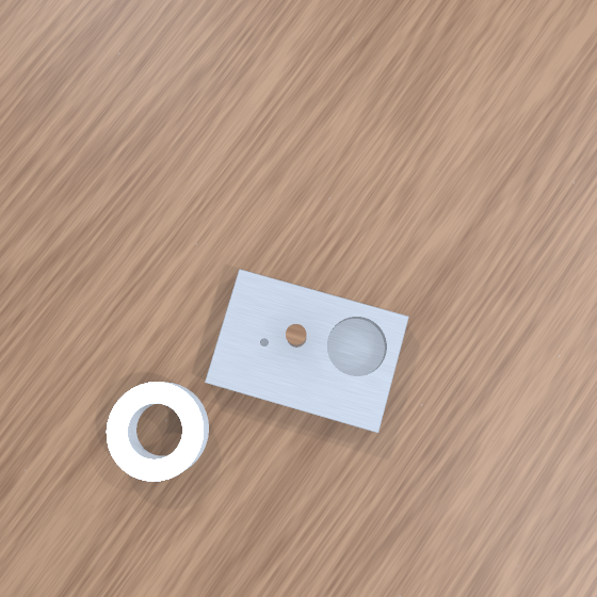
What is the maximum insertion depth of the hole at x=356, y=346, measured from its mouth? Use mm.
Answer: 11 mm
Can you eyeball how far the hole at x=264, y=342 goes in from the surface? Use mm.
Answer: 4 mm
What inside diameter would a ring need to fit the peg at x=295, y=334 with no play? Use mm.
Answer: 12 mm
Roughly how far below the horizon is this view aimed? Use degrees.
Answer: 82 deg
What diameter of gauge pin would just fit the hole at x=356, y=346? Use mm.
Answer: 35 mm
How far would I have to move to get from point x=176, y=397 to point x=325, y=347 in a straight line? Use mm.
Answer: 92 mm
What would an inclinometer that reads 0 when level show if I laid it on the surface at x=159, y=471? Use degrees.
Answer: 0 deg
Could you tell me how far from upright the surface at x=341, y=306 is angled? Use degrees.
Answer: 90 deg
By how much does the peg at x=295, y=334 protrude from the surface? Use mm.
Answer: 21 mm
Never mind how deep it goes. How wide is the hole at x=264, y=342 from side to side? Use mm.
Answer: 5 mm
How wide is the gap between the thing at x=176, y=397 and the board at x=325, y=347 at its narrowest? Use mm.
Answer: 11 mm
